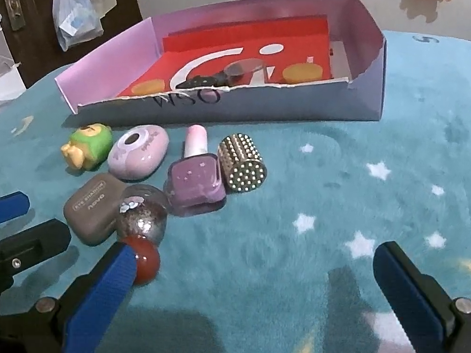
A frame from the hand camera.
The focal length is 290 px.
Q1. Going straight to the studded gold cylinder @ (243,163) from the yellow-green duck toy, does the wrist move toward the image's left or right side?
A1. right

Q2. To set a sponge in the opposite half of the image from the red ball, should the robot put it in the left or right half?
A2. right

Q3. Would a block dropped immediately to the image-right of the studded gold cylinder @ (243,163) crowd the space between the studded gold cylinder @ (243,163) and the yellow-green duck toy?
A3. no

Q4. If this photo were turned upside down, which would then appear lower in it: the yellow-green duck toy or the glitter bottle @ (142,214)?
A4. the yellow-green duck toy

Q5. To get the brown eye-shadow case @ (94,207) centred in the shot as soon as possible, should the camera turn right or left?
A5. left

